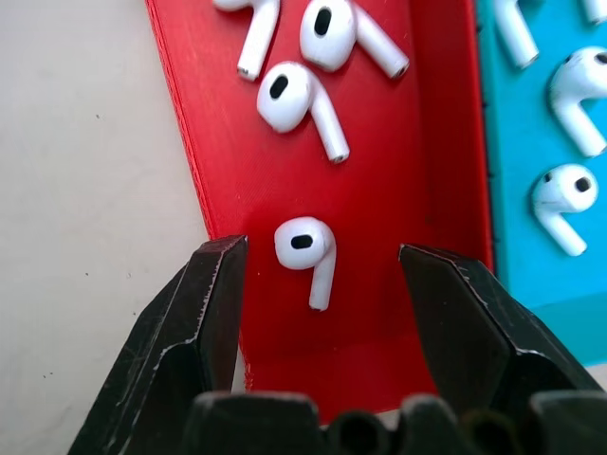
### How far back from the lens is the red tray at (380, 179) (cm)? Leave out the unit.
11.8

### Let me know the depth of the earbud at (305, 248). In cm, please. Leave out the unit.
10.8

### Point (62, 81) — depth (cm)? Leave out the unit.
11.2

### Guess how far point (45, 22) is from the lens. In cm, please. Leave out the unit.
10.9

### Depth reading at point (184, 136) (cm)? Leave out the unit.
11.1

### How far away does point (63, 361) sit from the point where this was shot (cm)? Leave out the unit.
12.1

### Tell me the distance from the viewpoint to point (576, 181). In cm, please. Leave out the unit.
11.3

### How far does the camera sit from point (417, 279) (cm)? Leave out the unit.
9.5

